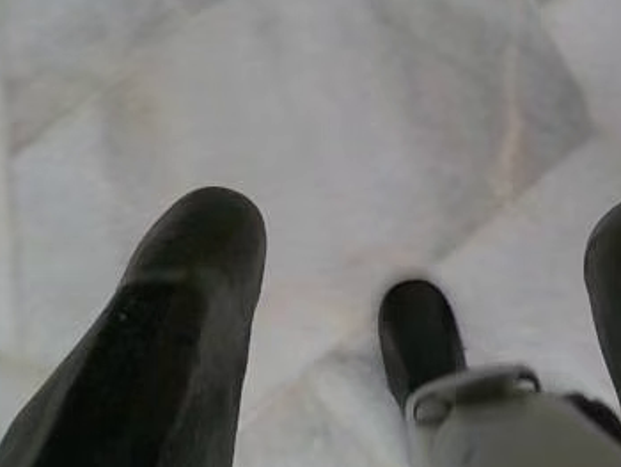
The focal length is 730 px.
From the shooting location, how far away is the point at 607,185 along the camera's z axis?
0.65 meters

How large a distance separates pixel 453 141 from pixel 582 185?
0.412 ft

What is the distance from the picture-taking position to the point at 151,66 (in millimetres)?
696

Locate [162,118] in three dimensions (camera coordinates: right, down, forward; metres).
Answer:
(-0.137, -0.108, 0.691)

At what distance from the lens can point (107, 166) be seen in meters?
0.69

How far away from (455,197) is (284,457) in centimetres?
27.5

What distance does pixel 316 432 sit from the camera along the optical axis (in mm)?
649

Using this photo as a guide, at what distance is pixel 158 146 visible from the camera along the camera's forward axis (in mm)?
689

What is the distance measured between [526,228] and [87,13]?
460 mm

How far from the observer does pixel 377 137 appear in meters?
0.67

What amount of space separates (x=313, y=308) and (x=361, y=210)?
0.10m

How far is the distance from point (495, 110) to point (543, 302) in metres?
0.18

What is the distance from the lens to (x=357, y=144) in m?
0.67

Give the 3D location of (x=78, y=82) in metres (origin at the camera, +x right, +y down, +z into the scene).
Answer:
(-0.217, -0.143, 0.701)

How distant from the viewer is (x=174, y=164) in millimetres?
686

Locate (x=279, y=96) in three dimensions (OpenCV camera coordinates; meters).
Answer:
(-0.028, -0.128, 0.681)

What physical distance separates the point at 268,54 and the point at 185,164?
12.9cm

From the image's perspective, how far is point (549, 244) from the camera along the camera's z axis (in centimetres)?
64.5
